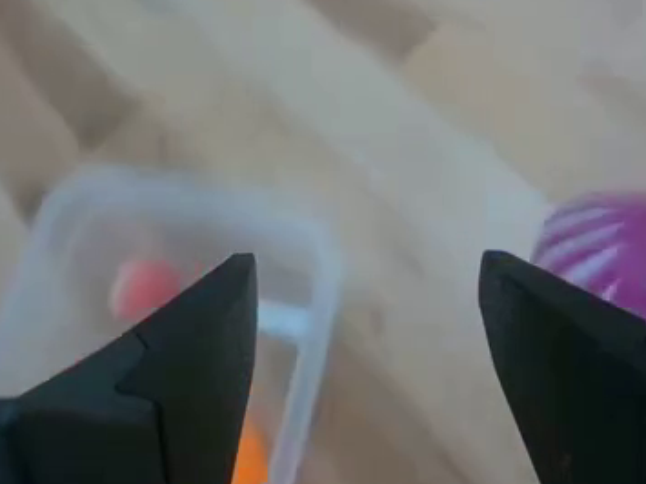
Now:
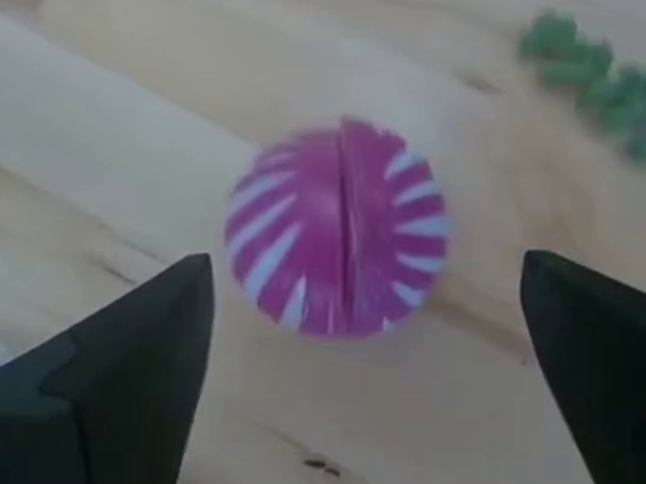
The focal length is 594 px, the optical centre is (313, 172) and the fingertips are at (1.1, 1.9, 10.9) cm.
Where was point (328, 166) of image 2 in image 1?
out of view
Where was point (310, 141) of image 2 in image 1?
[628, 197]
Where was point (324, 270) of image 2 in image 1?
[634, 282]
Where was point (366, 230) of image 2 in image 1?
out of view
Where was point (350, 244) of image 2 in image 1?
out of view
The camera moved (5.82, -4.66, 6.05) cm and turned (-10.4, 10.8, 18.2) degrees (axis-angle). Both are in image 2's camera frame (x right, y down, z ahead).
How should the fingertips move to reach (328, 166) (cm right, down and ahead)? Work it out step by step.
Same point in image 1: out of view, so can't triangulate
Estimated depth ≈ 13.3 cm
Right of the camera = (x − centre x) × depth ÷ focal length = (328 − 313) × 13.3 ÷ 594 = 0.3 cm
Down from the camera = (y − centre y) × depth ÷ focal length = (166 − 172) × 13.3 ÷ 594 = -0.1 cm
From the fingertips = (right, down, depth) − fingertips = (0.3, -0.1, 13.3) − (1.1, 1.9, 10.9) = (-0.8, -2.0, 2.4) cm
Between the fingers? no
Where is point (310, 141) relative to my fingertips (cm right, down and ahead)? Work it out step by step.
Same point in image 1: (628, 197)
Lens distortion: small
Without the rotation = (628, 197) rotated by (10.4, -10.8, -18.2) degrees = (479, 14)
Shift in x = 479 − 310 = 169 px
Pixels from centre = 479 − 313 = 166 px
Depth = (focal length × move right − pixels from centre × move ahead) ÷ shift = (594 × 5.82 − 166 × 6.05) ÷ 169 = (3457.08 − 1004.3) ÷ 169 = 2452.78 ÷ 169 = 14.5 cm
Right of the camera = (x − centre x) × depth ÷ focal length = (310 − 313) × 14.5 ÷ 594 = -0.1 cm
Down from the camera = (y − centre y) × depth ÷ focal length = (141 − 172) × 14.5 ÷ 594 = -0.8 cm
From the fingertips = (right, down, depth) − fingertips = (-0.1, -0.8, 14.5) − (1.1, 1.9, 10.9) = (-1.2, -2.7, 3.6) cm
Between the fingers? no
